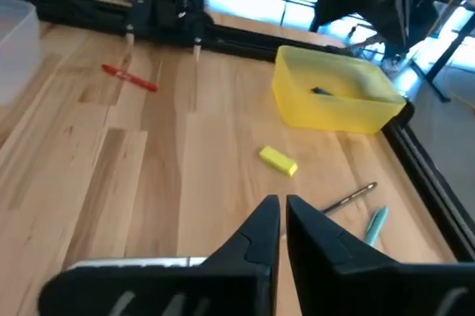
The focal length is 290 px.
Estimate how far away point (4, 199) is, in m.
0.248
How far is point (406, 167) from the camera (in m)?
0.429
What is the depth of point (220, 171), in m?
0.333
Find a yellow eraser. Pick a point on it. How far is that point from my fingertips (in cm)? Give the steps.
Where the fingertips would meet: at (286, 206), depth: about 10.9 cm
Yellow eraser: at (271, 156), depth: about 36.5 cm
Ahead = object depth - fingertip depth = 36.5 - 10.9 = 25.6 cm
Right of the fingertips: about 0.6 cm
Down from the fingertips: about -1.9 cm
Straight-line distance = sqrt(ahead^2 + right^2 + down^2) = sqrt(25.6^2 + 0.6^2 + (-1.9)^2) = 25.7 cm
